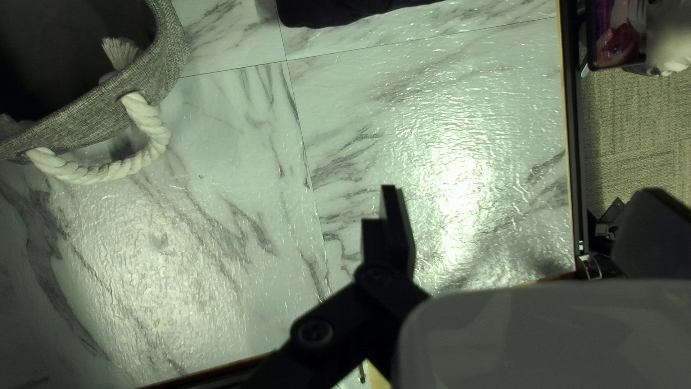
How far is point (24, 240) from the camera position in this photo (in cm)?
37.6

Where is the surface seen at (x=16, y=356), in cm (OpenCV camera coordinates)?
(-33.6, 15.4, 39.2)

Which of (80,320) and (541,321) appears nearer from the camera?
(541,321)

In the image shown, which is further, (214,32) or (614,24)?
(614,24)

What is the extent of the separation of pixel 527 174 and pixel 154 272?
436 millimetres

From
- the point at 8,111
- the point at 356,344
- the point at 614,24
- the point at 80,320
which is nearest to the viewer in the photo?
the point at 356,344

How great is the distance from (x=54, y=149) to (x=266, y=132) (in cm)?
17.9

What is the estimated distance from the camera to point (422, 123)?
1.421 feet

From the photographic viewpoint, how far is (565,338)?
0.066 meters

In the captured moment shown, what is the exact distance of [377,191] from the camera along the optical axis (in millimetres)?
437

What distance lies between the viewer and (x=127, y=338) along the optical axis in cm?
41.1

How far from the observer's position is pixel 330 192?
427 millimetres

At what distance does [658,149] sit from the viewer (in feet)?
5.008

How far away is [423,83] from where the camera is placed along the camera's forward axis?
1.396 feet

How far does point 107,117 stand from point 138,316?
22.1 centimetres

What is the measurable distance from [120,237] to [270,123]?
191 millimetres

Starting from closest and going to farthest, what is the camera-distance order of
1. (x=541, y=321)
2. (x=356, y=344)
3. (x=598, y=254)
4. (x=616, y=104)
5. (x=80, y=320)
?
(x=541, y=321)
(x=356, y=344)
(x=80, y=320)
(x=598, y=254)
(x=616, y=104)

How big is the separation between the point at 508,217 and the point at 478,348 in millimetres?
443

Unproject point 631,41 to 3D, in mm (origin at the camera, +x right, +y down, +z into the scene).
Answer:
(321, -183, 437)

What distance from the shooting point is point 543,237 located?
486 millimetres

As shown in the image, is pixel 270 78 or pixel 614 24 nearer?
pixel 270 78

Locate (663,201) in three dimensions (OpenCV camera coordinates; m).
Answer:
(0.104, -0.001, 0.127)

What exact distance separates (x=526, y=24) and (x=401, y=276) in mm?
443
